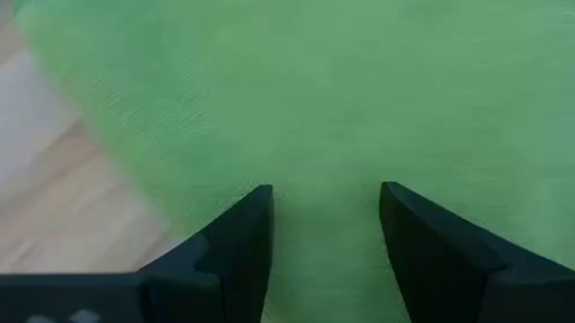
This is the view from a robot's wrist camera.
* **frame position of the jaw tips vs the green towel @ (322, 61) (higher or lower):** lower
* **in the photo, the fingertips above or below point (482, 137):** below
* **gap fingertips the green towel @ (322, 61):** 0.05 metres
